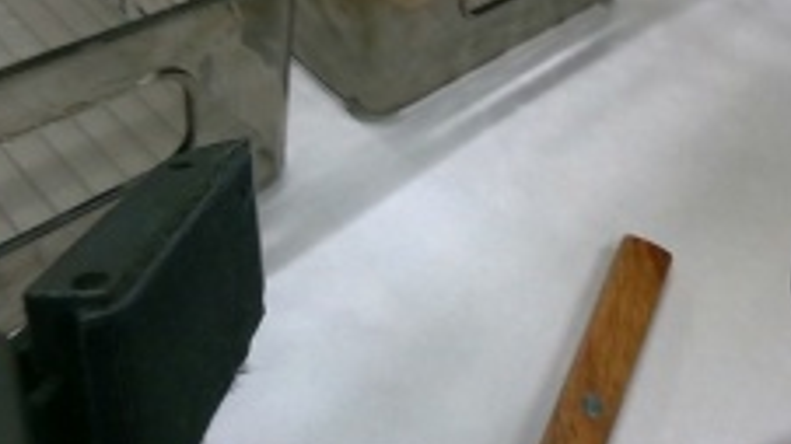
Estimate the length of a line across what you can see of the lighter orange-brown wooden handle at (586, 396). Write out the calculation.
True size ≈ 1.3 cm
Edges: (564, 388), (617, 408)
Apparent size = √((617 - 564)² + (408 - 388)²) = 57 px
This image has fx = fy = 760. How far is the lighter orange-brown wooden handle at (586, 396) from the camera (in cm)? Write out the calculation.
Distance from the camera = focal length × true size / apparent size = 760 × 1.3 / 57 = 17.3 cm
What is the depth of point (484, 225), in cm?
23.1
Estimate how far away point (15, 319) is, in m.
0.17
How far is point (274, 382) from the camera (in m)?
0.18
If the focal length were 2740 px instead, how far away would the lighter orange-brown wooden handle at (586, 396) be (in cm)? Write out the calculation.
Distance from the camera = focal length × true size / apparent size = 2740 × 1.3 / 57 = 62.5 cm
